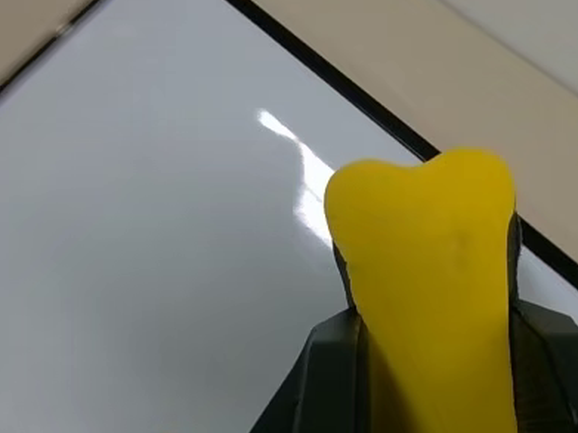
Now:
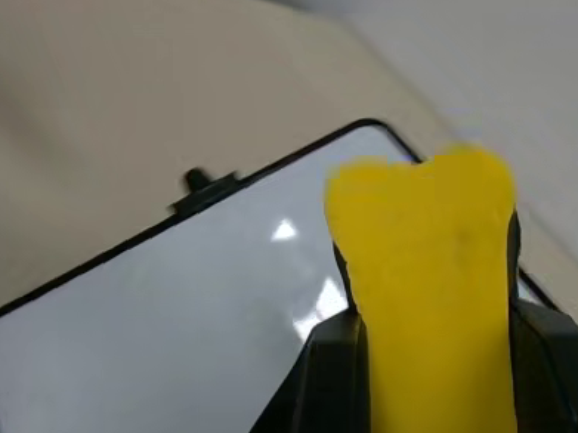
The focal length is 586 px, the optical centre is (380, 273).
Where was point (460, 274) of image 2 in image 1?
moved
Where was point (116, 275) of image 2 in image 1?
out of view
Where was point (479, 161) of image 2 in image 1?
moved
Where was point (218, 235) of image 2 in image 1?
out of view
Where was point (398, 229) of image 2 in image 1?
moved
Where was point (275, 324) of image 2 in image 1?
[54, 287]
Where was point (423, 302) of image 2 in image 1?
moved
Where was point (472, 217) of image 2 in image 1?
moved
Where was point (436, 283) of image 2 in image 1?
moved
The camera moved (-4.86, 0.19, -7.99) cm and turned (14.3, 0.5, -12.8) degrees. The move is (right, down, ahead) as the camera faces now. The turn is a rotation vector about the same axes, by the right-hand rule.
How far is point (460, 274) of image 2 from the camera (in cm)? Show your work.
Same point in image 1: it moved, so can't triangulate
Estimated depth ≈ 9.1 cm
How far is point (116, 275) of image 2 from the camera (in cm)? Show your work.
Same point in image 1: out of view, so can't triangulate
Estimated depth ≈ 23.8 cm
